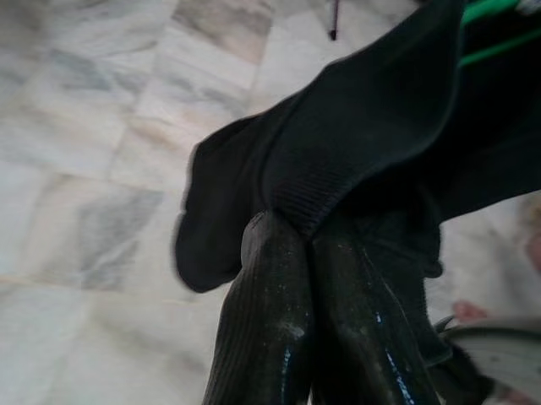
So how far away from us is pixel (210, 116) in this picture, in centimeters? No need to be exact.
89 cm
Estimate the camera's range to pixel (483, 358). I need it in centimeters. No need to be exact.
34 cm
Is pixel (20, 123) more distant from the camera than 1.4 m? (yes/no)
no
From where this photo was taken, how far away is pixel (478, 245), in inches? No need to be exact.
37 in
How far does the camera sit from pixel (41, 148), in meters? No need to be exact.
0.77 m
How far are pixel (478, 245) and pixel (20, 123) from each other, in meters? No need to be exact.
1.20 m
